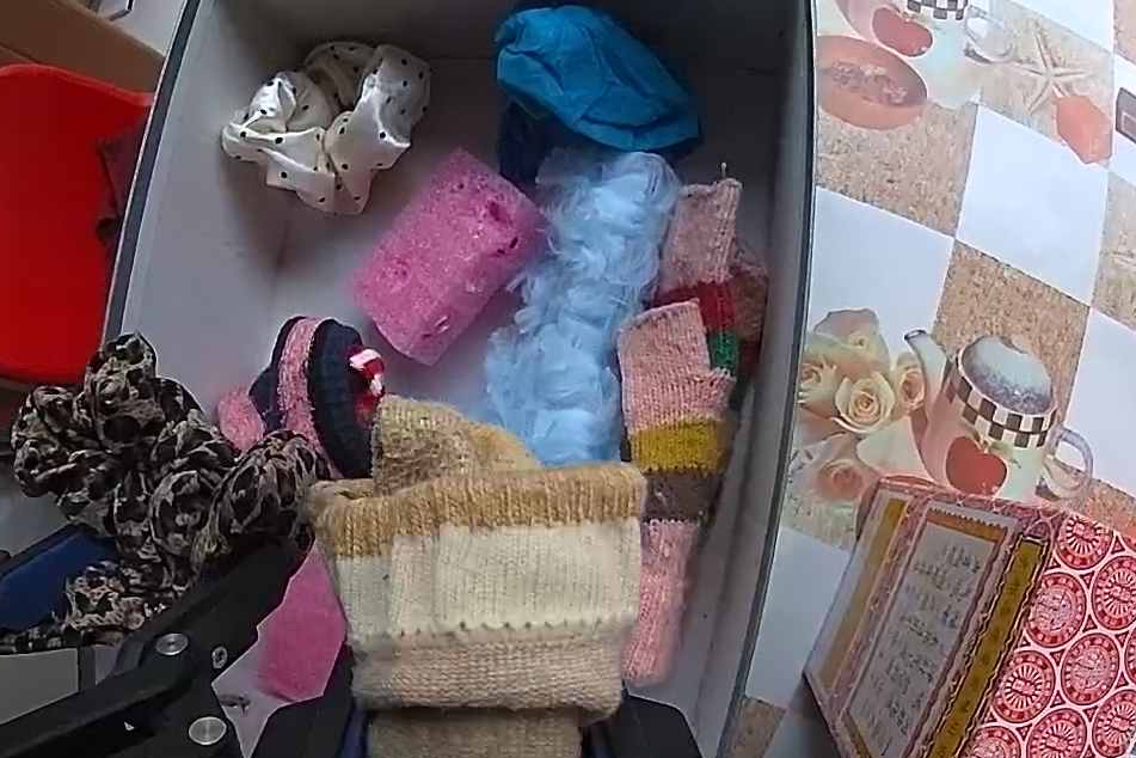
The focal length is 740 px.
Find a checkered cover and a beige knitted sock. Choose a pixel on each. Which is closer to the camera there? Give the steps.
Checkered cover: pixel (1062, 200), depth ≈ 21.0 cm
Beige knitted sock: pixel (484, 573), depth ≈ 8.9 cm
Depths: 8.9 < 21.0
Closer to the camera: beige knitted sock
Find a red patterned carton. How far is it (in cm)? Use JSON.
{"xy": [1015, 670], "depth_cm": 9.9}
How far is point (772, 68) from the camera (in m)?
0.24
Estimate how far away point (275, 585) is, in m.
0.17
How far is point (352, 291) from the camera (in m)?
0.27
